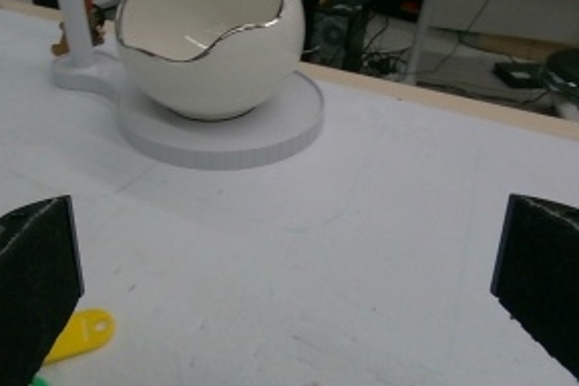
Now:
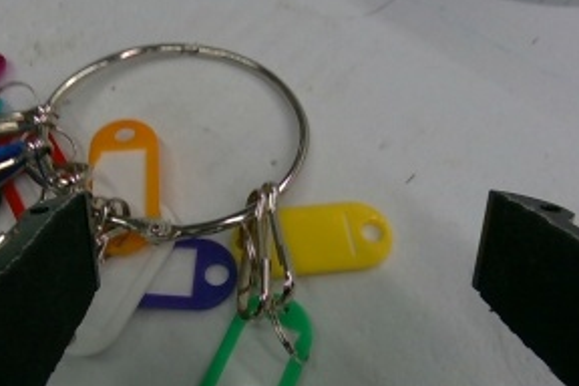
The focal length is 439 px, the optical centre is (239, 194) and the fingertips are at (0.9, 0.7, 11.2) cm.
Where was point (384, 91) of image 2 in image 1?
[122, 237]
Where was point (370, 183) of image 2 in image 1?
[106, 296]
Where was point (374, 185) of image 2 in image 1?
[108, 296]
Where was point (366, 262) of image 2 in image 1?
[96, 344]
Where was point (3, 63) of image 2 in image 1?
out of view
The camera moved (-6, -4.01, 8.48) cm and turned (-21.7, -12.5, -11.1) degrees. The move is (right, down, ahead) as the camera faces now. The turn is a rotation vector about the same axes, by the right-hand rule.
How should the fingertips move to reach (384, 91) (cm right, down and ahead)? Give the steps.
Same point in image 1: (122, 237)
Lens distortion: small
Corrected for the turn = (122, 237) rotated by (21.7, 12.5, 11.1) degrees = (228, 54)
Disparity in x = 228 - 384 = -156 px
Pixels from centre = 228 - 239 = -11 px
Depth = (focal length × move right - pixels from centre × move ahead) / disparity = (439 × (-6) - (-11) × 8.48) / (-156) = (-2634 - (-93.28)) / (-156) = -2540.72 / (-156) = 16.3 cm
Right of the camera = (x - centre x) × depth / focal length = (384 - 239) × 16.3 / 439 = 5.4 cm
Down from the camera = (y - centre y) × depth / focal length = (91 - 194) × 16.3 / 439 = -3.8 cm
From the fingertips = (right, down, depth) - fingertips = (5.4, -3.8, 16.3) - (0.9, 0.7, 11.2) = (4.5, -4.5, 5.1) cm
Between the fingers? no
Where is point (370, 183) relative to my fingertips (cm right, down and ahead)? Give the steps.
Same point in image 1: (106, 296)
Lens distortion: small
Corrected for the turn = (106, 296) rotated by (21.7, 12.5, 11.1) degrees = (206, 110)
Disparity in x = 206 - 370 = -164 px
Pixels from centre = 206 - 239 = -33 px
Depth = (focal length × move right - pixels from centre × move ahead) / disparity = (439 × (-6) - (-33) × 8.48) / (-164) = (-2634 - (-279.84)) / (-164) = -2354.16 / (-164) = 14.4 cm
Right of the camera = (x - centre x) × depth / focal length = (370 - 239) × 14.4 / 439 = 4.3 cm
Down from the camera = (y - centre y) × depth / focal length = (183 - 194) × 14.4 / 439 = -0.4 cm
From the fingertips = (right, down, depth) - fingertips = (4.3, -0.4, 14.4) - (0.9, 0.7, 11.2) = (3.4, -1.1, 3.2) cm
Between the fingers? no
